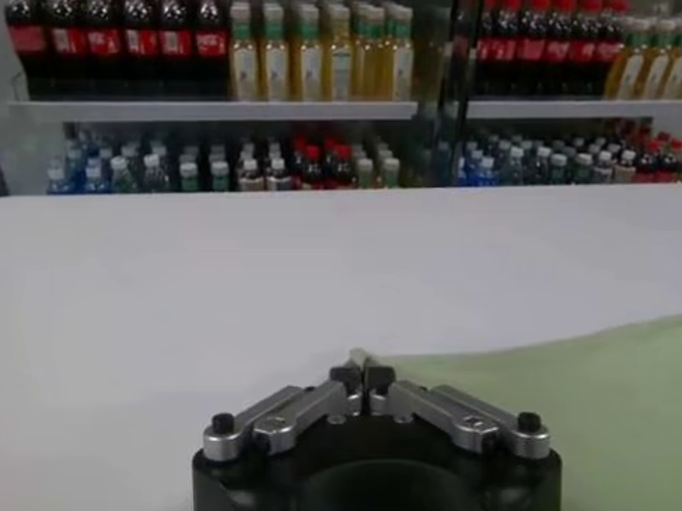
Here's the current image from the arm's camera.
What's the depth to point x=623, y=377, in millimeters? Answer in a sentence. Measured from the camera, point x=623, y=377 is 246 mm away.
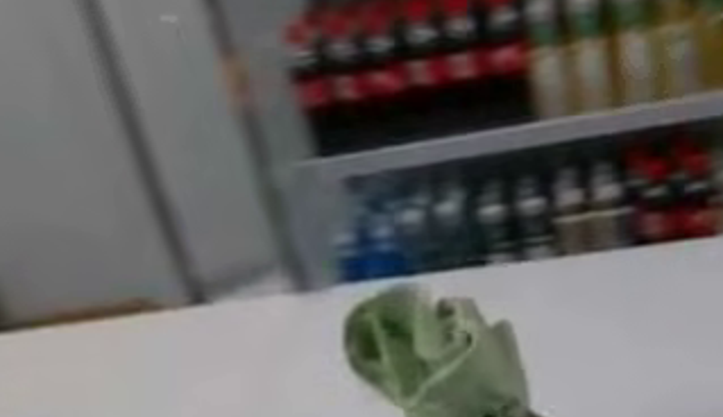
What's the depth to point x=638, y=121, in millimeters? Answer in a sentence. Measured from the camera, point x=638, y=121 is 1240 mm away.
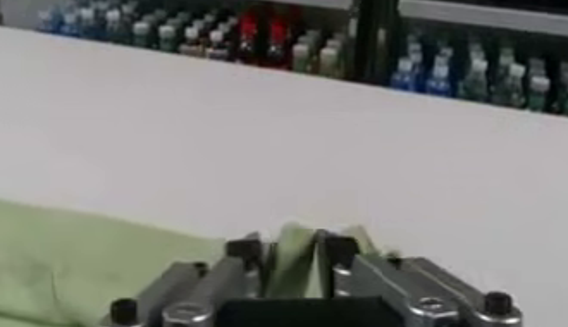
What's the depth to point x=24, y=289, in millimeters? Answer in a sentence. Measured from the camera, point x=24, y=289 is 337 mm away.
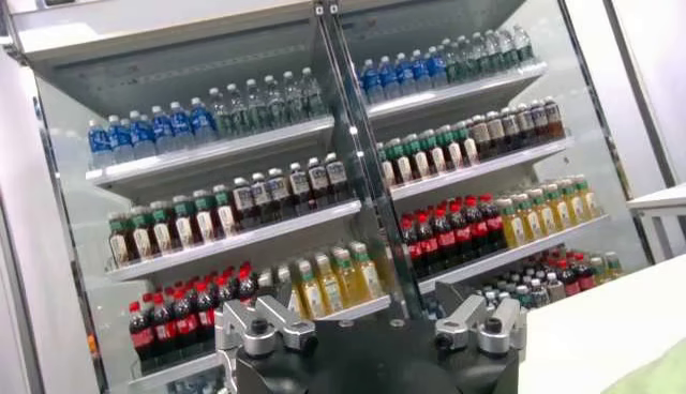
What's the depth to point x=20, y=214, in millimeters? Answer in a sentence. Measured from the camera, point x=20, y=214 is 1670 mm away.
